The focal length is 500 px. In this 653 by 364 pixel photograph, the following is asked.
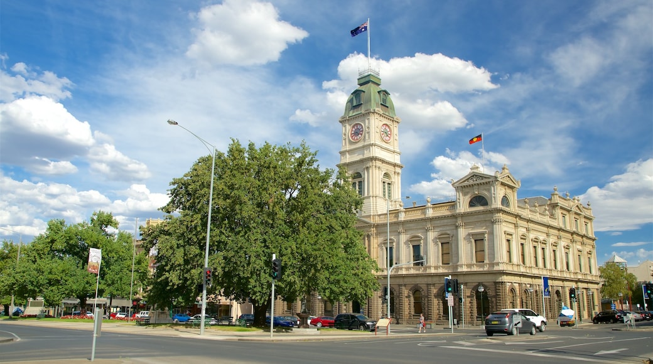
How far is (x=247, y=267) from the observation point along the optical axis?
34438 mm

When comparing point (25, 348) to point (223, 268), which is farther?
point (223, 268)

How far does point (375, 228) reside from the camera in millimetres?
71625

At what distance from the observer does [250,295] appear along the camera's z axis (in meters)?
37.8

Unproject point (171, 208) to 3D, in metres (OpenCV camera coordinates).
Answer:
(-12.55, 2.16, 40.72)

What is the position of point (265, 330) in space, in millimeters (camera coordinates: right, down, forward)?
(-4304, 10440, 35438)

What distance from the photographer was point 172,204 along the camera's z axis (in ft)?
134

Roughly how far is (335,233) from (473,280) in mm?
26944

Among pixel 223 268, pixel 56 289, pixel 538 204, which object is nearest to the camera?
pixel 223 268

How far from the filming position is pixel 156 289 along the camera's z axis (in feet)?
132

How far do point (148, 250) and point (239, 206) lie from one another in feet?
37.0

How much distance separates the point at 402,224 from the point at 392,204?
8.09m

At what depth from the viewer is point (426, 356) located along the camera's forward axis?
18.0 metres

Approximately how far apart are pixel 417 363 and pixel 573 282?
219ft

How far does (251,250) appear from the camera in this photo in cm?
3422

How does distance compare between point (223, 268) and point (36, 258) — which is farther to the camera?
point (36, 258)

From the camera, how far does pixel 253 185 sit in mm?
36125

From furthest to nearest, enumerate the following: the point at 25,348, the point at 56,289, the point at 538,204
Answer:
1. the point at 538,204
2. the point at 56,289
3. the point at 25,348

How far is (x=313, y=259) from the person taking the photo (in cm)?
3512

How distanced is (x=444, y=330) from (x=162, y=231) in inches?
1084

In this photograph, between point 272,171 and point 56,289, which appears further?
point 56,289

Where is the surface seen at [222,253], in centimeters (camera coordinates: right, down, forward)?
(-723, 501, 3509)

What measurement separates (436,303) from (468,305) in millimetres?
4355
